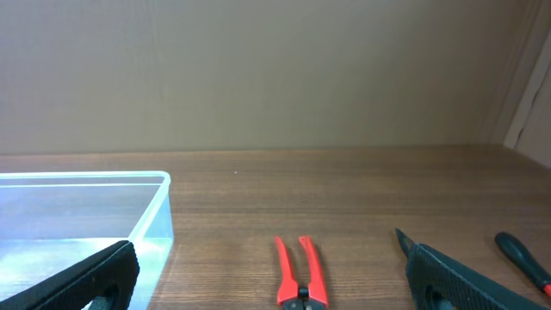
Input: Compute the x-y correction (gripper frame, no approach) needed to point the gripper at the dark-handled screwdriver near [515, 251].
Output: 28.5cm to the right, 16.9cm down
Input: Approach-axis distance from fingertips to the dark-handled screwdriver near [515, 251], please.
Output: 18.0cm
